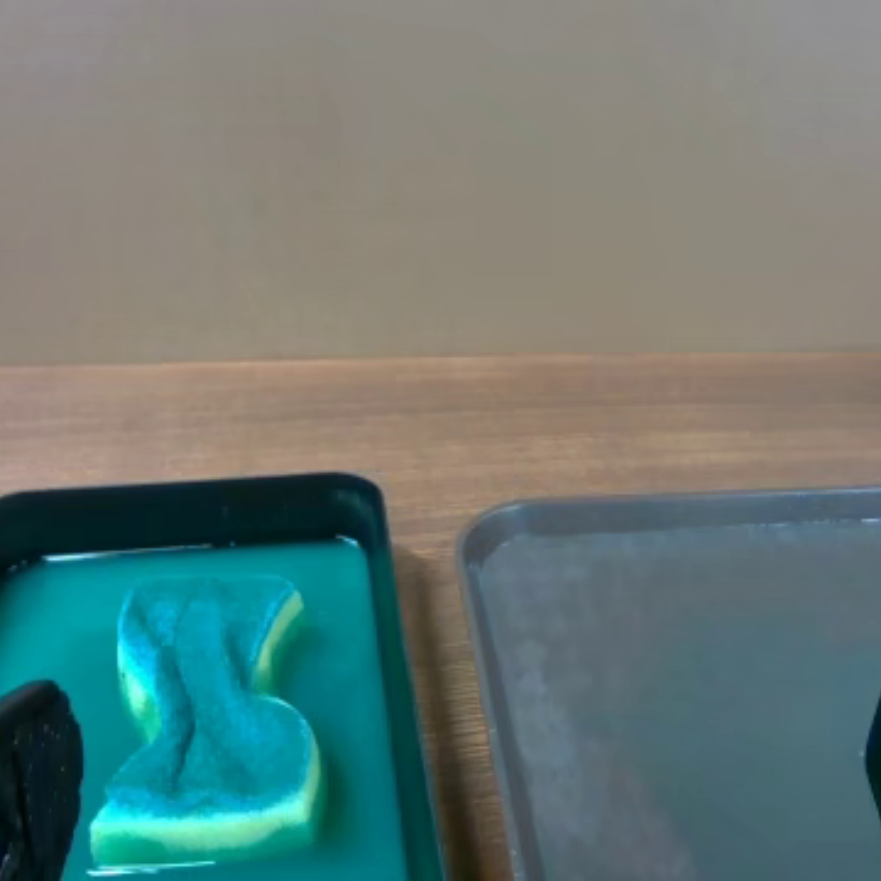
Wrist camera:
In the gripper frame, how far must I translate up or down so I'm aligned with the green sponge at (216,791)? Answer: 5.1in down
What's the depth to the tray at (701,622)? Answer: 14.3in
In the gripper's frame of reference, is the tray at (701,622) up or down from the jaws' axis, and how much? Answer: 6.3in down
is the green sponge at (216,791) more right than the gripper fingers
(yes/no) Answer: No
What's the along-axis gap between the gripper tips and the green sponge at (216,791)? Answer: 3.9in
